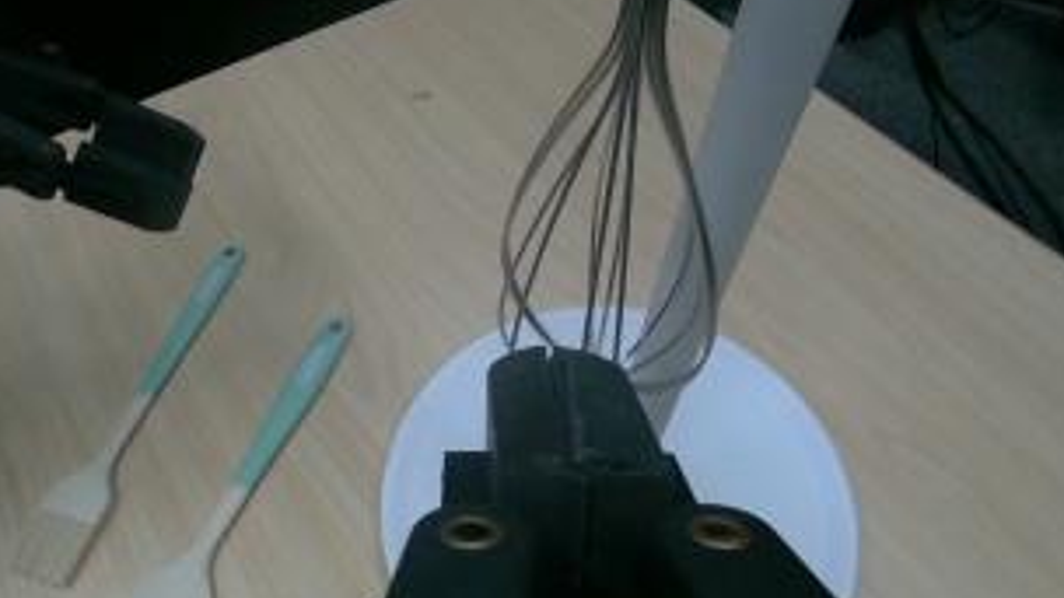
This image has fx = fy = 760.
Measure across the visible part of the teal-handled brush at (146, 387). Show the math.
Physical span ~ 20.0 cm
Endpoints: (32, 578), (232, 245)
Span in pixels = sqrt((232 - 32)**2 + (578 - 245)**2) = 388 px
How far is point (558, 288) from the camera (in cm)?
41.9
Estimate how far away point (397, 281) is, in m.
0.42
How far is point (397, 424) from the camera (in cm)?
37.5
